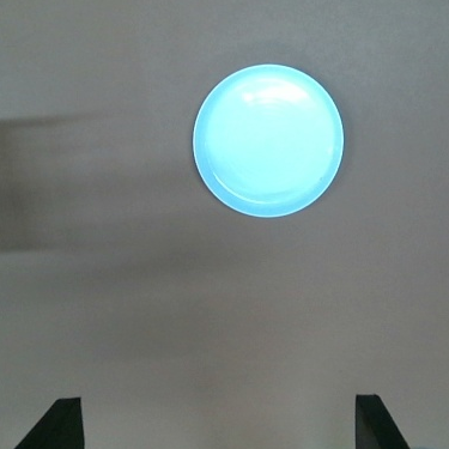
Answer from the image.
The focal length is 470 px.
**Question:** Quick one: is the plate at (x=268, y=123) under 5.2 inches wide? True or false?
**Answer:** false

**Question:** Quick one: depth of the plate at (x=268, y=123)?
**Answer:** about 577 millimetres

